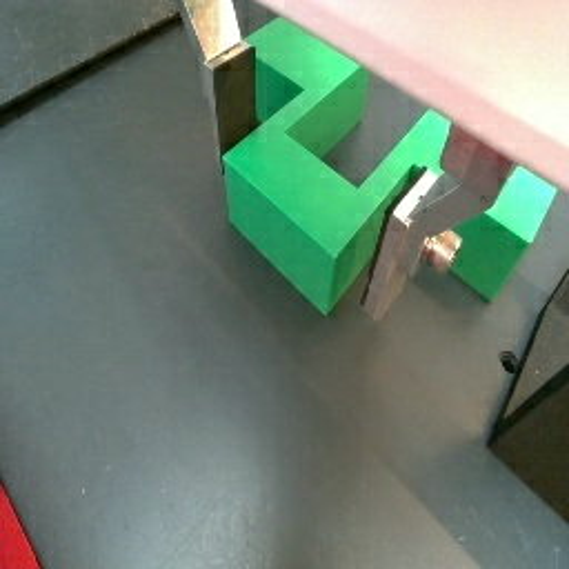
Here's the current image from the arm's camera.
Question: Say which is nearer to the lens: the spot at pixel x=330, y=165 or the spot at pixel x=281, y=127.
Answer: the spot at pixel x=281, y=127

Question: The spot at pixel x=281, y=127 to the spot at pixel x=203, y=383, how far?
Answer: 9.1 cm

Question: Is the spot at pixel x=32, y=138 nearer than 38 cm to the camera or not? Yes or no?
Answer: yes

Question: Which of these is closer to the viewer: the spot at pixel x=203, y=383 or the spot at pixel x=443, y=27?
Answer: the spot at pixel x=443, y=27

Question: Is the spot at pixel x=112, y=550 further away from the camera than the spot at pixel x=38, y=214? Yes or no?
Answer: no

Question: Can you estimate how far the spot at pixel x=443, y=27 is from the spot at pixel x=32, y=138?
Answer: 22.3 cm

